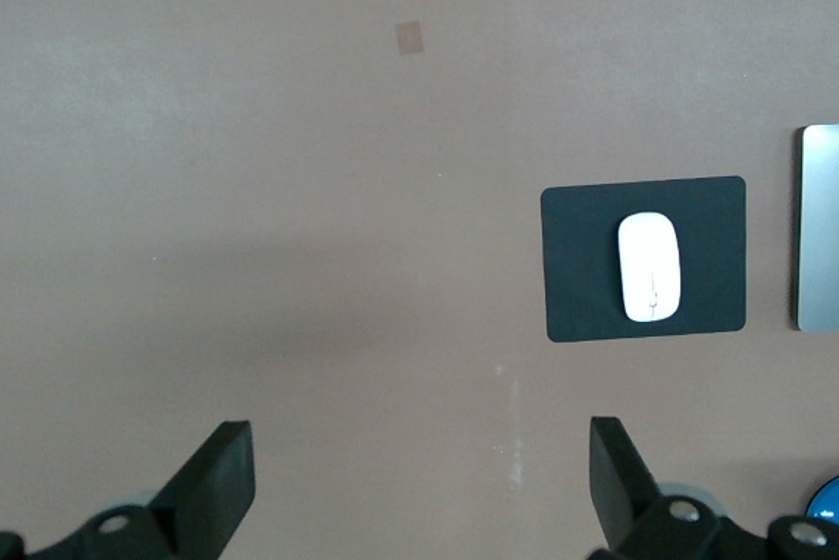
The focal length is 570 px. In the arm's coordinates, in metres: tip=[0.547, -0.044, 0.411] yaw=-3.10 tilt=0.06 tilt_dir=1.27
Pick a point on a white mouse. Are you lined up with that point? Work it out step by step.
White mouse: at (650, 262)
Where the gripper would land: (458, 215)
Offset right in the picture ≈ 0.189 m
Offset up in the picture ≈ -0.047 m
Picture right, in the arm's axes = (cos(yaw), sin(yaw)) = (cos(-3.10), sin(-3.10)) = (-0.999, -0.042)
Picture up, in the arm's axes = (-sin(yaw), cos(yaw)) = (0.042, -0.999)
Move = offset right × picture right + offset up × picture up = 0.189 × (-0.999, -0.042) + (-0.047) × (0.042, -0.999) = (-0.191, 0.039) m
Goal = tip + move = (0.547, -0.044) + (-0.191, 0.039) = (0.356, -0.005) m
Length of the move = √((-0.191)² + 0.039²) = 0.195 m
Lined up (within 0.02 m)? 0.195 ≥ 0.02, so no
